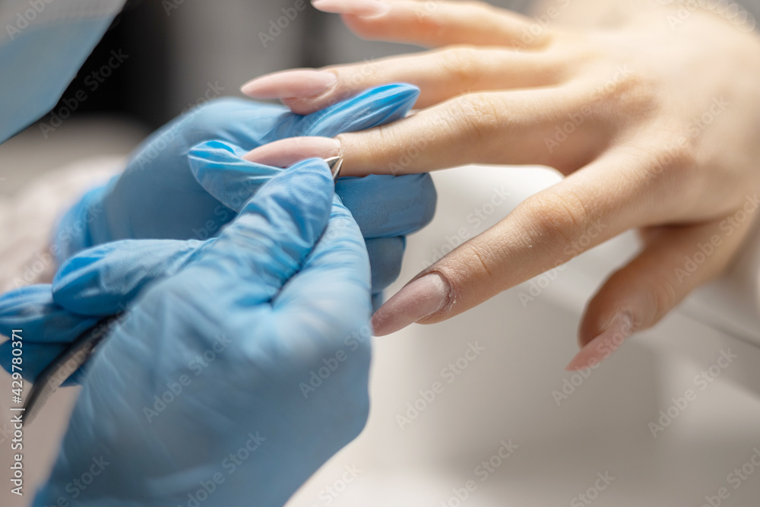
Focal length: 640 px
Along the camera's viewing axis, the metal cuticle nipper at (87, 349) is 156 mm out.
